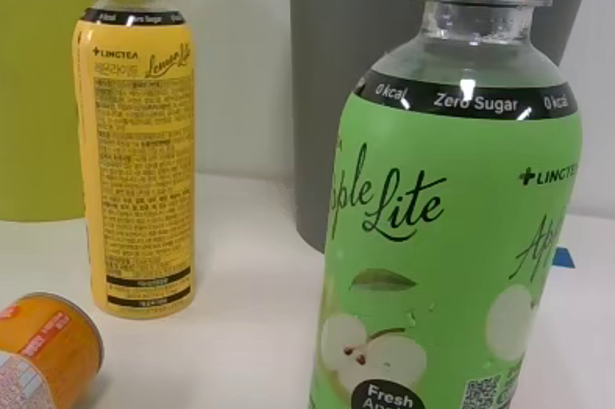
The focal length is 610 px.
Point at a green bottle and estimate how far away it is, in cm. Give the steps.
Position in the image: (436, 284)
Endpoints: (328, 229), (551, 253)
Size in the image = √((551 − 328)² + (253 − 229)²) = 224 px
Real size ≈ 5.8 cm
Distance = focal length × real size ÷ size in the image = 610 × 5.8 ÷ 224 = 15.8 cm
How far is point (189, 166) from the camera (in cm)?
34.1
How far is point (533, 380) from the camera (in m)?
0.32
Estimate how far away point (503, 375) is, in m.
0.17
